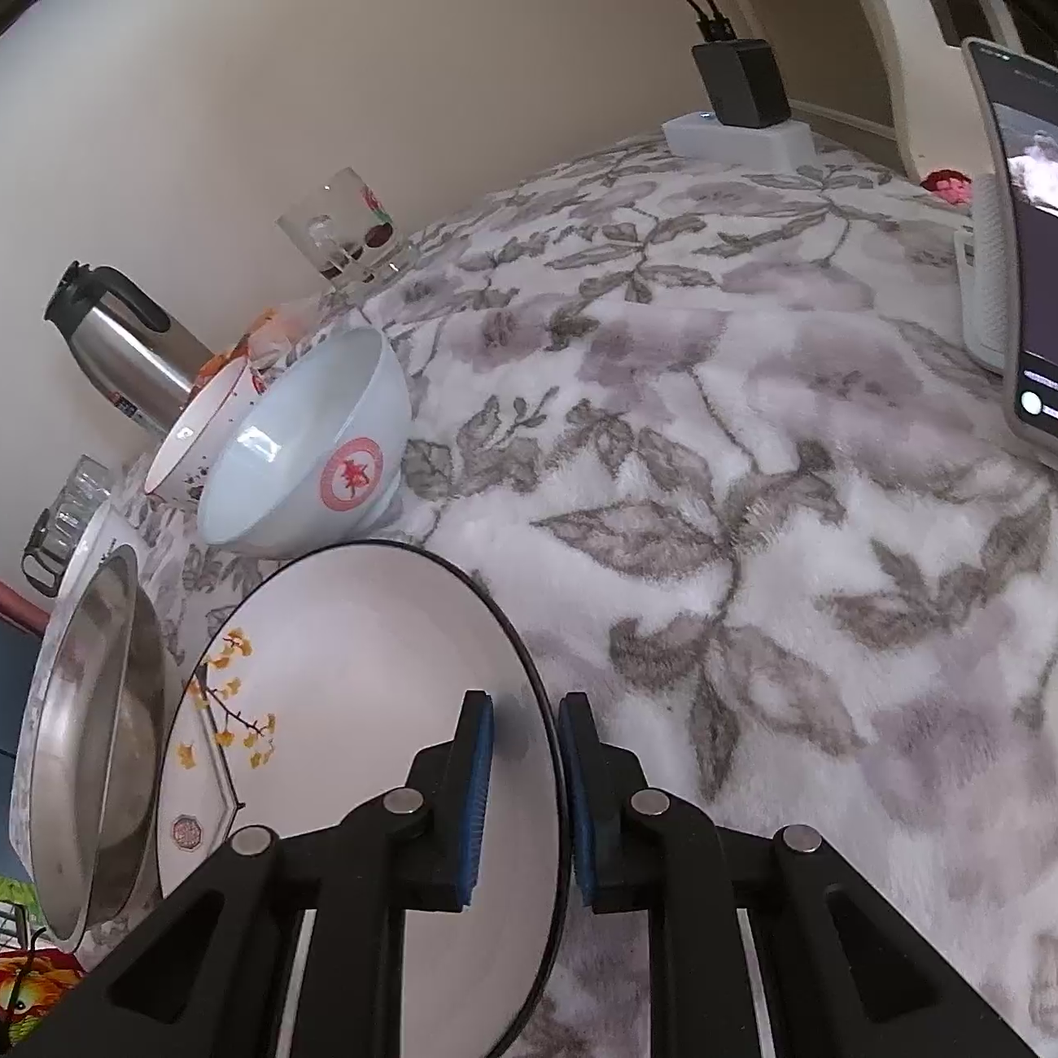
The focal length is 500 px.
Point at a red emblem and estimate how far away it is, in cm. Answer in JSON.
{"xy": [349, 479], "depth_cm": 16.4}
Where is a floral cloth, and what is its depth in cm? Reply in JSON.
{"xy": [706, 435], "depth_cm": 14.6}
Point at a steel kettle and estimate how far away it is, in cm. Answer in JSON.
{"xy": [137, 354], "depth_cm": 39.9}
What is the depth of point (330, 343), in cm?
21.1
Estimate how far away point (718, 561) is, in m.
0.126
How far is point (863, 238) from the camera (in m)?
0.153
